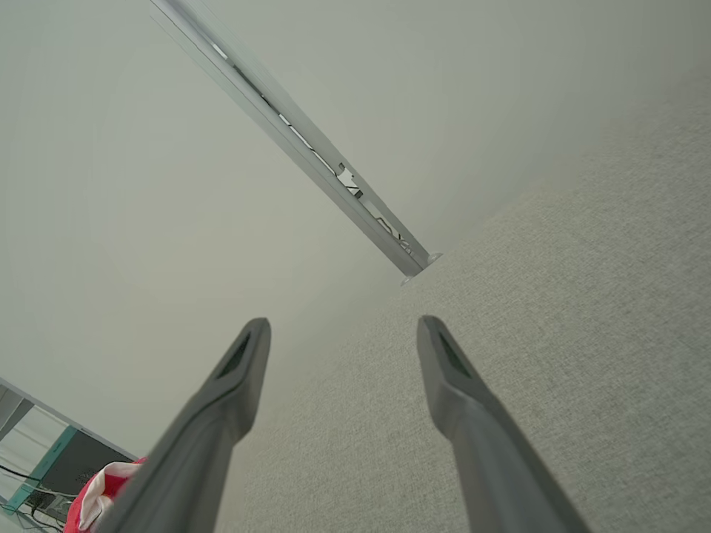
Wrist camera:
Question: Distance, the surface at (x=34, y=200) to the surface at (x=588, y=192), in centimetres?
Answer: 90.2cm

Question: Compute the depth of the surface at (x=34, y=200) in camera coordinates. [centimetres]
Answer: 66.8cm

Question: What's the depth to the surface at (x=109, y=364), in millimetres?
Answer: 854mm

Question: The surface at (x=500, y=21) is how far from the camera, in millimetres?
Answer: 553mm

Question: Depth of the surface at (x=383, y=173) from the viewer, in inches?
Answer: 26.3in

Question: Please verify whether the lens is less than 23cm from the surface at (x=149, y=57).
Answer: No

